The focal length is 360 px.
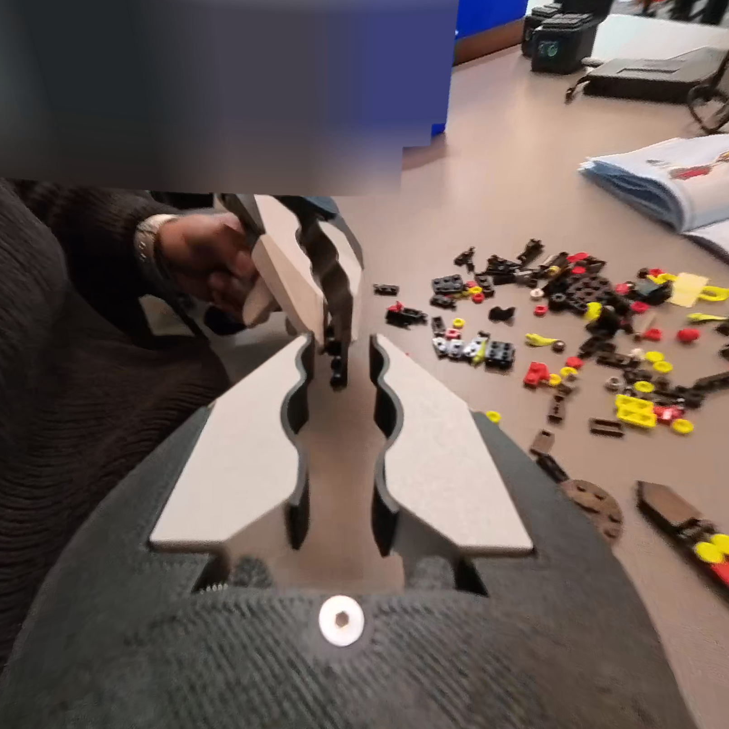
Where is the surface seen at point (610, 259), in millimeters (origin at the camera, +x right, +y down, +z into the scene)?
(193, -82, 300)

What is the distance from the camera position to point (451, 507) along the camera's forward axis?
0.070 m

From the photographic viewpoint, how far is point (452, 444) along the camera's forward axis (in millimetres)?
85

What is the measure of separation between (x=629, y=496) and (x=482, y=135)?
1.536ft

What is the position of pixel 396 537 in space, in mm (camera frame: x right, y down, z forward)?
(6, 35, 74)

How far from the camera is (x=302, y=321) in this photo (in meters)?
0.165

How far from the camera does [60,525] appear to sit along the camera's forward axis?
0.482 ft

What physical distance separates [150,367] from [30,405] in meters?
0.085

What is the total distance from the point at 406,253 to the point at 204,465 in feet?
1.041

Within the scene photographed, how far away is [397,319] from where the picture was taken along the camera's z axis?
0.297m

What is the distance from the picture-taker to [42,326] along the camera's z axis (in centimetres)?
18.1

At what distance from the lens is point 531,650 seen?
4.8 centimetres

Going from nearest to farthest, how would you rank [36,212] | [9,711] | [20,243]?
[9,711], [20,243], [36,212]

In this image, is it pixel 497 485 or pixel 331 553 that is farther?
pixel 331 553

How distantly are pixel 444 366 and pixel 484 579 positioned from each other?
209 mm

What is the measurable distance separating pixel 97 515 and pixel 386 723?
0.191 ft

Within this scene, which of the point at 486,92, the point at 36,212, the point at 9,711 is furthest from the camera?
the point at 486,92

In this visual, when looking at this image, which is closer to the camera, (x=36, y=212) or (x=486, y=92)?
(x=36, y=212)

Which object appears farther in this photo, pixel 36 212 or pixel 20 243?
pixel 36 212

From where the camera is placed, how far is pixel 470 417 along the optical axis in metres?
0.093

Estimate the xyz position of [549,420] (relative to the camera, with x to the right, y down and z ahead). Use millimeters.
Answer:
(110, 34, 223)

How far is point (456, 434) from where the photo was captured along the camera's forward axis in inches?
3.44

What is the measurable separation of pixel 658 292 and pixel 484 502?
268 millimetres
